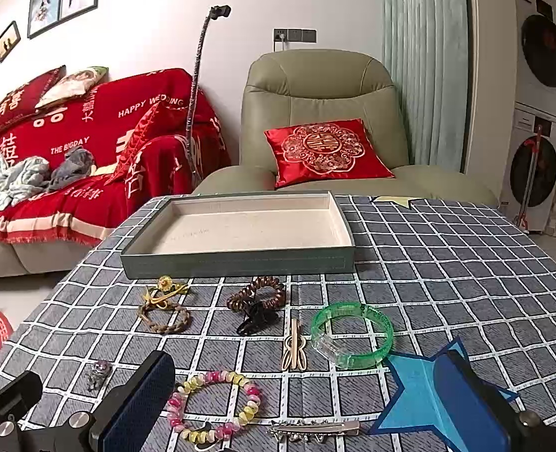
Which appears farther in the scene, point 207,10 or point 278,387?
point 207,10

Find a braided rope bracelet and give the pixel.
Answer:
[164,316]

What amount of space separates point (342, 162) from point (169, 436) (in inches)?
39.90

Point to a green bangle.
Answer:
(352, 335)

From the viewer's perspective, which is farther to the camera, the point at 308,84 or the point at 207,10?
the point at 207,10

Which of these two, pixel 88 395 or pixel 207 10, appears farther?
pixel 207 10

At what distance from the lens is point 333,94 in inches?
53.45

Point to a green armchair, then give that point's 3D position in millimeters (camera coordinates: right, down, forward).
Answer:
(319, 79), at (184, -702, 1338)

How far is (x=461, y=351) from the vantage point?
8.89 inches

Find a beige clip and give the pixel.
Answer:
(294,352)

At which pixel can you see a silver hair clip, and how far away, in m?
[314,430], 0.174 m

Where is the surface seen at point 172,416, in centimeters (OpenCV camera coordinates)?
(-8.2, 13.7, 18.6)

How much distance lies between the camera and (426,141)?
50.92 inches

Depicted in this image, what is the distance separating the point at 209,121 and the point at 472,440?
174.4cm

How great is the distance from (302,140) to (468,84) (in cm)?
78.5

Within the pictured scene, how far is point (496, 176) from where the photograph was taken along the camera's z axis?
1.203 meters

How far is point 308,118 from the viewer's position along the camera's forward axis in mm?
1330

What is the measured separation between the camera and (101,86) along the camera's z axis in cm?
150.2

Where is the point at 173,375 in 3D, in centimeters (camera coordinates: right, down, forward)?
(-4.0, 5.3, 9.9)

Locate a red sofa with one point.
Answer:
[96, 196]

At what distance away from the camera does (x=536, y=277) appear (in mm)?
318

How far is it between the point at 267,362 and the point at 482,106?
1.392 meters

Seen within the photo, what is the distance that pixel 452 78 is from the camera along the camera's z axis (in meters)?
1.048
